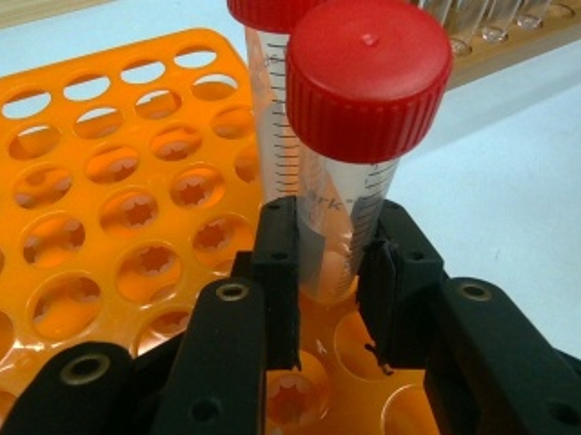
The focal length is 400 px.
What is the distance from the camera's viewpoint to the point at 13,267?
0.111 m

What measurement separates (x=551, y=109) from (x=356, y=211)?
0.219m

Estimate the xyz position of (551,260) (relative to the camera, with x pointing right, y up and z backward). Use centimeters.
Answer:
(11.3, -1.8, -16.9)

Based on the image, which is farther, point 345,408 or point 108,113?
point 108,113

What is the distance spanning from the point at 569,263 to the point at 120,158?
7.32 inches

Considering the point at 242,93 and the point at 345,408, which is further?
the point at 242,93

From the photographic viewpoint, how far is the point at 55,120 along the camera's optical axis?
0.144 m

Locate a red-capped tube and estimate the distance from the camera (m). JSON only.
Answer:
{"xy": [353, 164], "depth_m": 0.050}

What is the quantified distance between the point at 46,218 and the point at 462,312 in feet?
0.391

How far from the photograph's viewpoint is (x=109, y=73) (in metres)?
0.160

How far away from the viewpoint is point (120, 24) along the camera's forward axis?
26.4cm

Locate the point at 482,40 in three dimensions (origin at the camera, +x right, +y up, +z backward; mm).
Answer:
(114, 106, -234)

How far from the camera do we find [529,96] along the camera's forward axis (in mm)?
228

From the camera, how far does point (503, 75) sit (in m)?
0.239

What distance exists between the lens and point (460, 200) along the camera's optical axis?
18.6cm

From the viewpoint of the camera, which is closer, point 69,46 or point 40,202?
point 40,202

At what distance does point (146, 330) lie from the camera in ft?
0.338

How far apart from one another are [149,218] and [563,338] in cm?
15.9
